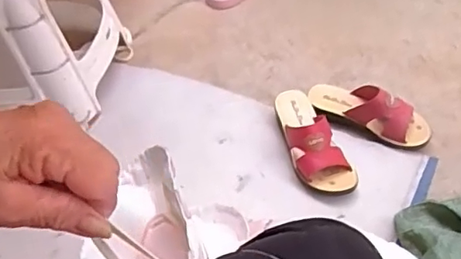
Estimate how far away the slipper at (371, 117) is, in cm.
99.0
